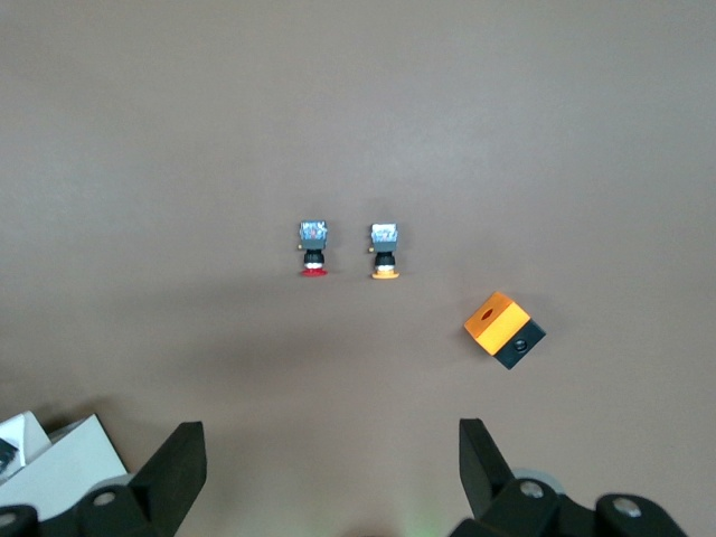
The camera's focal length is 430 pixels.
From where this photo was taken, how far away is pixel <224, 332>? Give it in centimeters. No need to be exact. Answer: 65cm
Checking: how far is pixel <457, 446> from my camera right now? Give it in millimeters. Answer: 681mm
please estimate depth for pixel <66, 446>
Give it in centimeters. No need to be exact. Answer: 59cm
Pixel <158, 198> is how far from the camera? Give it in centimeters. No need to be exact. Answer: 62cm
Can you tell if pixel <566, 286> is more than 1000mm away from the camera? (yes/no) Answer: no
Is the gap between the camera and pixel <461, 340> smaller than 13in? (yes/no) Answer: no
